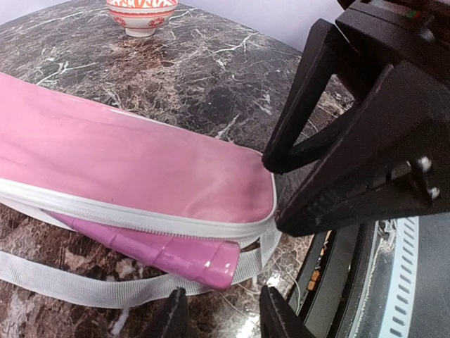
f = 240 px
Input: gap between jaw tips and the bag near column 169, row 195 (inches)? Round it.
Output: 3
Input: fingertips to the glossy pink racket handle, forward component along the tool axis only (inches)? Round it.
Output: 1
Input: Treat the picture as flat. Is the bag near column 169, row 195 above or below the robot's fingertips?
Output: above
